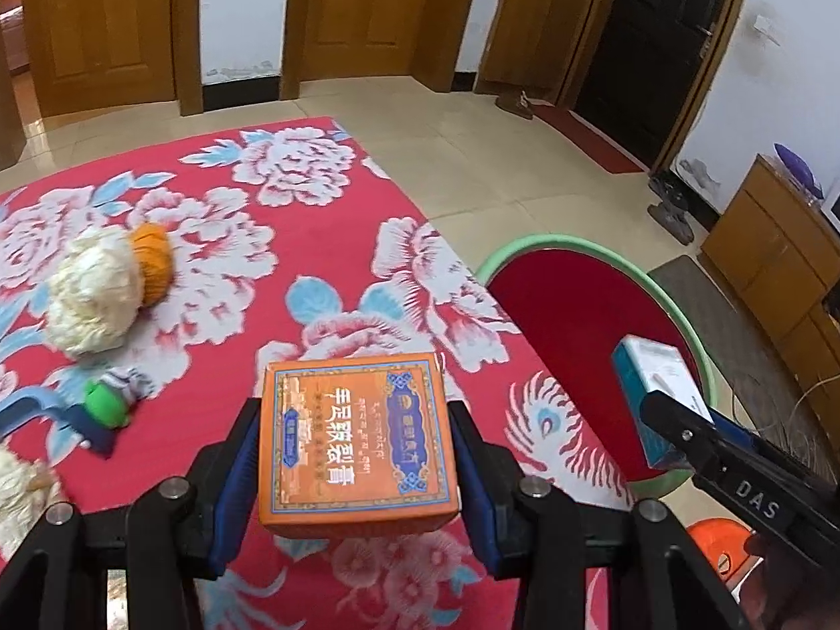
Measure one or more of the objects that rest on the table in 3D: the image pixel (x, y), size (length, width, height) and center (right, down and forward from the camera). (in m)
green plastic object: [108, 406]; [0.021, 0.017, 0.021]; [-0.145, 0.047, 0.150] m
white cauliflower: [96, 288]; [0.055, 0.045, 0.060]; [-0.161, -0.003, 0.161] m

